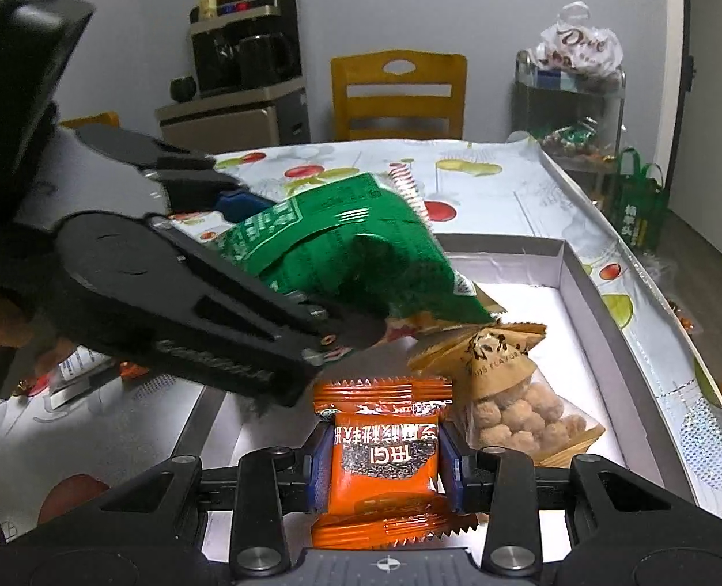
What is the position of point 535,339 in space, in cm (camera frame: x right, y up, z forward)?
(7.8, -2.0, 18.0)

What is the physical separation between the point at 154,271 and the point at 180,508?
0.07m

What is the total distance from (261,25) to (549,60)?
3.060 feet

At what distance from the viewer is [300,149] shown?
691 mm

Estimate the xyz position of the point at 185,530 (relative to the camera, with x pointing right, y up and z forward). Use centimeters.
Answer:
(-3.3, -4.2, 6.5)

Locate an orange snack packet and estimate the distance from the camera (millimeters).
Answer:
[386, 452], 127 millimeters

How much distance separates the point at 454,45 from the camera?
1.27 meters

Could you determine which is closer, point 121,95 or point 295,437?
point 295,437

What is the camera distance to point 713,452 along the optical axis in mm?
138

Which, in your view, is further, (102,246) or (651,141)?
(651,141)

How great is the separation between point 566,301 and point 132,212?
255 mm

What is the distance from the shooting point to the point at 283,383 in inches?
4.81

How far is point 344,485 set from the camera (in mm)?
119

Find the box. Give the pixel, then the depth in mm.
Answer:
(569, 280), 260 mm

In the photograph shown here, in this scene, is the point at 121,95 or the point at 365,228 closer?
the point at 365,228

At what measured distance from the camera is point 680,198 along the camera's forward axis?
215.0 cm

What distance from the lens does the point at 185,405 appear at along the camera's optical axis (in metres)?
0.23

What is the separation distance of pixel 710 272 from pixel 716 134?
839 millimetres

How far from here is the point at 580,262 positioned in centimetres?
24.4
